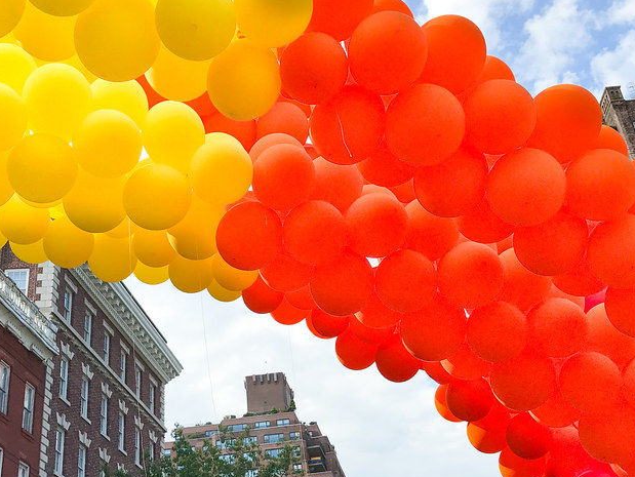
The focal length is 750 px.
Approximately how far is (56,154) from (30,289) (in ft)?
75.8

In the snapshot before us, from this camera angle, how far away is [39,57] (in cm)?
356

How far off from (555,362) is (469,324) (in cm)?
69

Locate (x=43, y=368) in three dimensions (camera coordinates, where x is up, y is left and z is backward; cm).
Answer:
(-408, 859, -2323)

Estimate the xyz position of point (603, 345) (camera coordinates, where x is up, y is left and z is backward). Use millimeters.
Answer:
(-577, -1548, -4079)

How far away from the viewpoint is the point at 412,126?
3.33 m

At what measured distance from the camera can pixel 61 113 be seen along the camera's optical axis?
3.45 meters

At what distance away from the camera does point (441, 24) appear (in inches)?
142

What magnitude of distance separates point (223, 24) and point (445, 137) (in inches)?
43.0

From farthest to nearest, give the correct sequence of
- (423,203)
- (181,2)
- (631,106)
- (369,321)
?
(631,106), (369,321), (423,203), (181,2)

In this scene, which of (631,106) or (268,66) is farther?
(631,106)

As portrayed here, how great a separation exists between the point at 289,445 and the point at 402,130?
2100 centimetres

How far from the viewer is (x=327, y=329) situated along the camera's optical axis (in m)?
4.69

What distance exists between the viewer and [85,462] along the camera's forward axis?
2519cm

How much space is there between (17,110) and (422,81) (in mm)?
1882

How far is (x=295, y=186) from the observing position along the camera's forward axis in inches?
141

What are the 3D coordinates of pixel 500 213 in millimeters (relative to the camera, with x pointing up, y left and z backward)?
(113, -834, -3441)

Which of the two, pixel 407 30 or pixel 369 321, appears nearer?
pixel 407 30

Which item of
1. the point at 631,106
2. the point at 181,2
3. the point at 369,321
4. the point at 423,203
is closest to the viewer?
the point at 181,2

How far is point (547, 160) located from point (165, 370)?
109 feet

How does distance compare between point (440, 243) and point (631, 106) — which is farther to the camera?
point (631, 106)

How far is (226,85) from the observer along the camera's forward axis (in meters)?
3.31

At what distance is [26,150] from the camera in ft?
11.3
